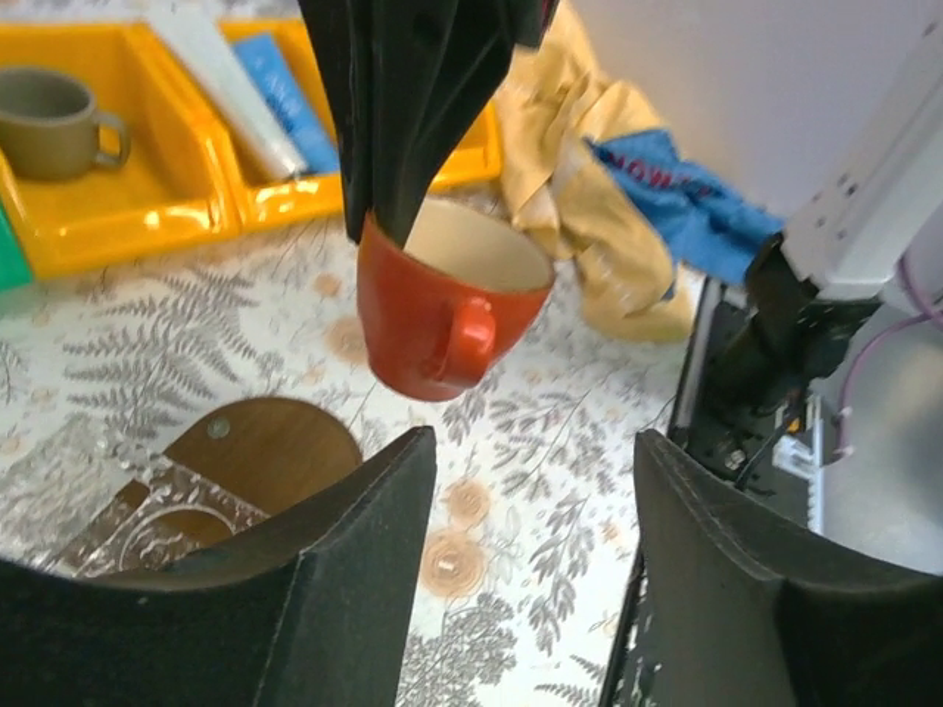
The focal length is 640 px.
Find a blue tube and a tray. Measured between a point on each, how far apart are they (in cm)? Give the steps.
Blue tube: pixel (258, 52), depth ≈ 50.7 cm
Tray: pixel (102, 220), depth ≈ 38.8 cm
Offset across the image ≈ 16.8 cm
Depth offset = 50.7 - 38.8 = 11.9 cm
Distance = sqrt(offset across the image^2 + depth offset^2) = sqrt(16.8^2 + 11.9^2) = 20.6 cm
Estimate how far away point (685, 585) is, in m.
0.10
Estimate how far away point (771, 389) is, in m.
0.49
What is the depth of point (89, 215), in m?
0.43
